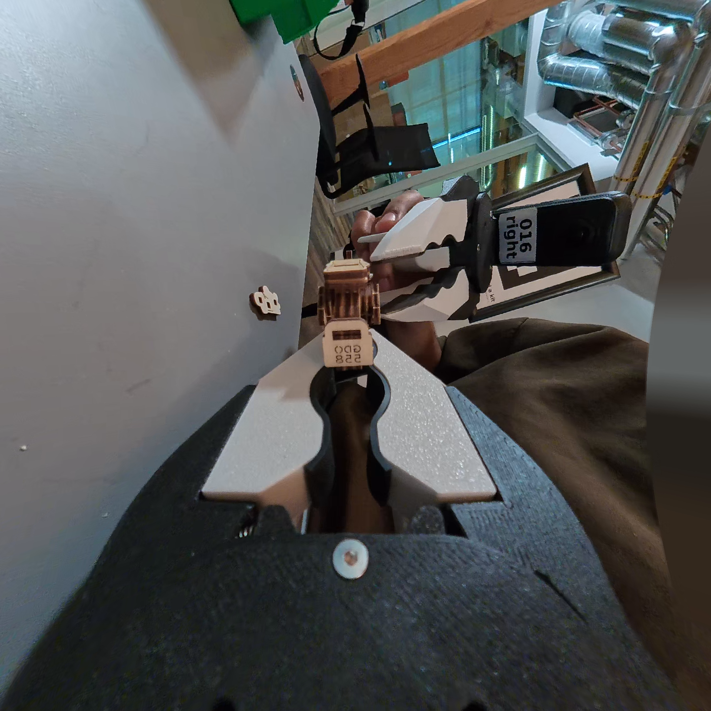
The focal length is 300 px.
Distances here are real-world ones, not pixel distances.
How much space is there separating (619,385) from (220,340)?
32.0cm

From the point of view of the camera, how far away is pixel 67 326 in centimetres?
7.4

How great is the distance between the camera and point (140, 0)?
0.409ft

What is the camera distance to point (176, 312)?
108mm

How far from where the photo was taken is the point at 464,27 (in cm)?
192.6

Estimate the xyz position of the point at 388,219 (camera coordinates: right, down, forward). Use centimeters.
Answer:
(2.1, -8.6, 18.9)

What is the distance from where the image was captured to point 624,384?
0.261 metres

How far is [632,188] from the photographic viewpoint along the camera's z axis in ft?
7.518

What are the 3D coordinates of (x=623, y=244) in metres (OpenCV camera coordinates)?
(0.176, -0.073, 0.196)

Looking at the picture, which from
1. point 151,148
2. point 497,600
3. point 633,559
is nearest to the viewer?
point 497,600

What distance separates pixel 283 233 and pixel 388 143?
1.876 m

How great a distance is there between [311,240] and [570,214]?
2596 millimetres

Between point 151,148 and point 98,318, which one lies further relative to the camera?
point 151,148

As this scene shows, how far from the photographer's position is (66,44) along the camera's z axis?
9.0 cm

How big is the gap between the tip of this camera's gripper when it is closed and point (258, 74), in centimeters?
24.0

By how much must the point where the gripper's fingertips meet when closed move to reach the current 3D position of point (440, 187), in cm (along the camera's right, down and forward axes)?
(112.7, -221.8, 380.4)

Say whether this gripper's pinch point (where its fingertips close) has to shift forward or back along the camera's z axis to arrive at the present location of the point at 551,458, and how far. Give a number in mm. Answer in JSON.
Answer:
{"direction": "forward", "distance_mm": 74}

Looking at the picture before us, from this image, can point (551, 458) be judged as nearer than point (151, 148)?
No

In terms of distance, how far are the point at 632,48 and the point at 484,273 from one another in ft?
10.185

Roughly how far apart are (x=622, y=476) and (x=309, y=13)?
15.77 inches

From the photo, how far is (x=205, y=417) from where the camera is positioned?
0.362 feet

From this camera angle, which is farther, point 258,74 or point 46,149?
point 258,74

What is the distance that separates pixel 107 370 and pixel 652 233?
3.834m

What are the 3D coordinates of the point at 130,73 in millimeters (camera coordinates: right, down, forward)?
(-84, -105, 111)

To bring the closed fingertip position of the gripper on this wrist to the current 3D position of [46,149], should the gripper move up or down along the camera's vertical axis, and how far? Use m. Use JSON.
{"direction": "up", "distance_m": 0.039}

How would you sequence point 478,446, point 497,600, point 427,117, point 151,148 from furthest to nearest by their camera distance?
point 427,117, point 151,148, point 478,446, point 497,600

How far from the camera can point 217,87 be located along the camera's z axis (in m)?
0.172
